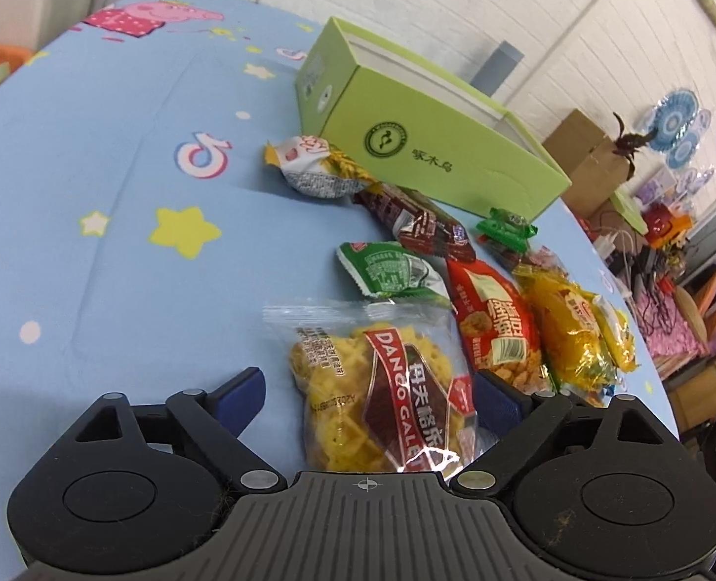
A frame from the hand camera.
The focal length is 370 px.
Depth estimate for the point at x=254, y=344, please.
About 17.4 centimetres from the camera.
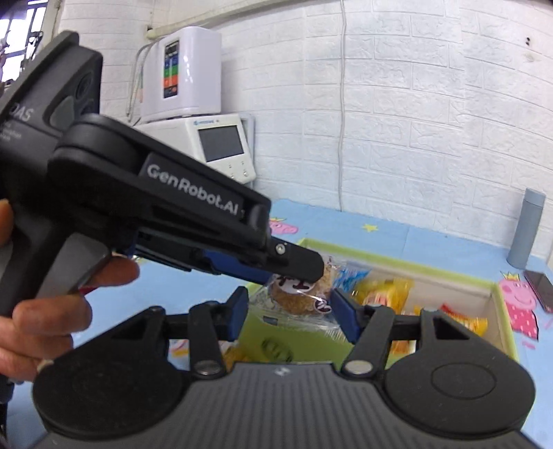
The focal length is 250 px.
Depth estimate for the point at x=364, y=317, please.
About 9.3 centimetres from the camera.
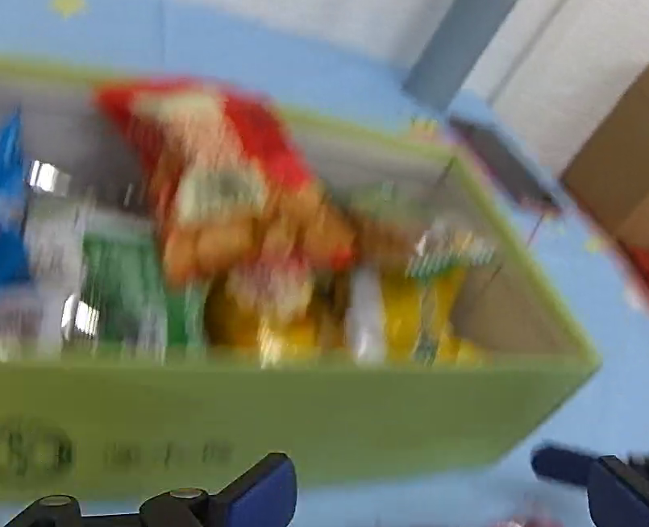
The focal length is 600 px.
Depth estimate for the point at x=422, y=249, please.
About 25.3 centimetres from the camera.
